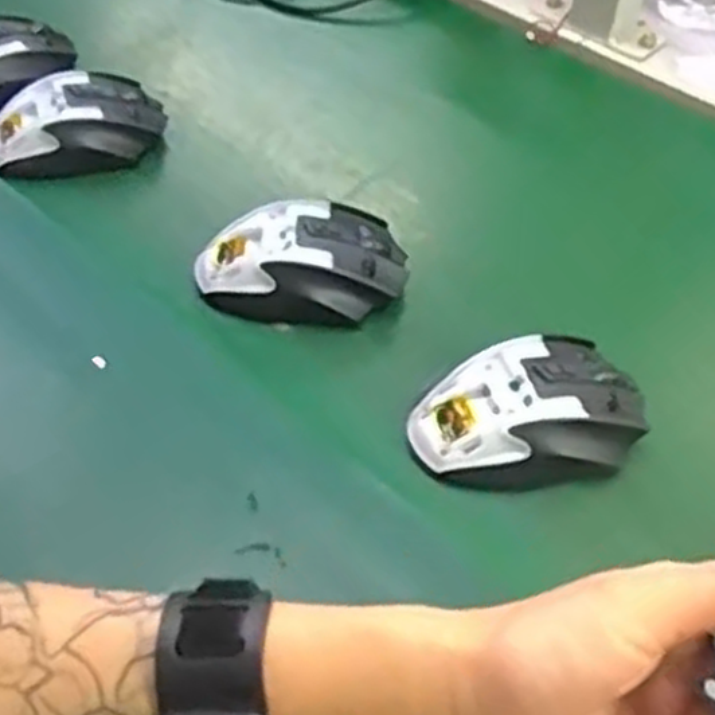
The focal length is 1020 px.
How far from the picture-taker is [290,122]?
68.0 cm

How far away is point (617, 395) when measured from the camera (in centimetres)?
51.9

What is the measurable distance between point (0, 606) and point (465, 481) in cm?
23.4

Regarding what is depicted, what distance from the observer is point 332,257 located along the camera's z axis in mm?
558

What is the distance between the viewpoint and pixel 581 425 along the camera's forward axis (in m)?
0.49

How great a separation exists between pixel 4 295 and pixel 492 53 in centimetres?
41.1

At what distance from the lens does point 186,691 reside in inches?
13.06

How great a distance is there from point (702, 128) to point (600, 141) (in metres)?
0.07

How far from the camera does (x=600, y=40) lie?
76.9cm

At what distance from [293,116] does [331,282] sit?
6.99 inches

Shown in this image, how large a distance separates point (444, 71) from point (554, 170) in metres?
0.12

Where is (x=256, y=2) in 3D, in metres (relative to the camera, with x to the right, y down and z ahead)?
(-0.082, -0.287, 0.805)

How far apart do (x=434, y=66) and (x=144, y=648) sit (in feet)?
1.79

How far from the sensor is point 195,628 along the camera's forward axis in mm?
330

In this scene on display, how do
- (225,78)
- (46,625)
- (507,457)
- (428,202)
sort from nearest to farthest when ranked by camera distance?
(46,625) < (507,457) < (225,78) < (428,202)

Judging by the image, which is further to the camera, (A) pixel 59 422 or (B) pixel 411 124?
(B) pixel 411 124

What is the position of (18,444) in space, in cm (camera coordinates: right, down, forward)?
(-17.9, 4.6, 53.1)

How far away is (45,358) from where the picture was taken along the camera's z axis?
54.8cm

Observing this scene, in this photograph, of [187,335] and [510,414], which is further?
[187,335]

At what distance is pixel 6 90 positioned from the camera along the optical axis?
0.66 meters

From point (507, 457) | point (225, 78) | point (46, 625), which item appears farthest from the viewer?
point (225, 78)

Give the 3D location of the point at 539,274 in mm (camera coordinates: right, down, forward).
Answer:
(151, -70, 866)
